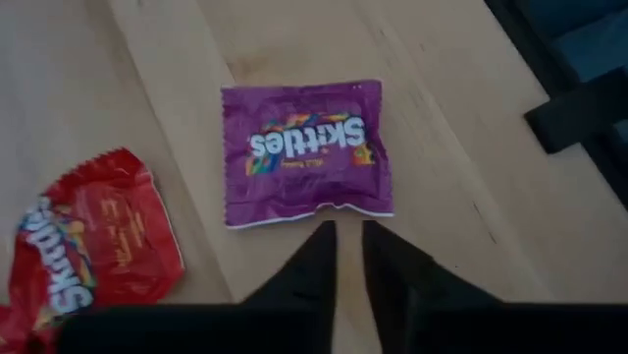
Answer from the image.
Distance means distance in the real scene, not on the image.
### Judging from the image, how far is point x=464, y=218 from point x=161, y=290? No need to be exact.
150 millimeters

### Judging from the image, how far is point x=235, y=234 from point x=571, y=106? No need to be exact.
183 millimeters

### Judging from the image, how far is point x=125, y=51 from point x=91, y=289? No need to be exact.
126 millimeters

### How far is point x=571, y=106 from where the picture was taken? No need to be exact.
162 millimeters

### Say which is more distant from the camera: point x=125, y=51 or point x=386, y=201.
Point x=125, y=51

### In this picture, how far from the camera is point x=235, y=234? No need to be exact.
158 millimeters

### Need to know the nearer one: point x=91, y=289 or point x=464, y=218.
Point x=91, y=289

